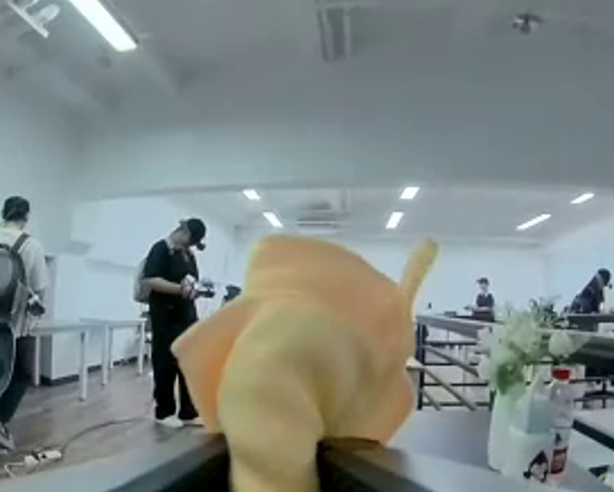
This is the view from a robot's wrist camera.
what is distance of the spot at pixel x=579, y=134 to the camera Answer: 2.608 m.
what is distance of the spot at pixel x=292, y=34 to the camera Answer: 2.762 m.
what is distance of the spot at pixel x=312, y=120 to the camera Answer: 2.962 m.
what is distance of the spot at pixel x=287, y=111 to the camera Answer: 2.997 m.
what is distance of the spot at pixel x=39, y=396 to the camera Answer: 2.465 m.
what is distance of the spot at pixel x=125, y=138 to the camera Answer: 3.197 m.
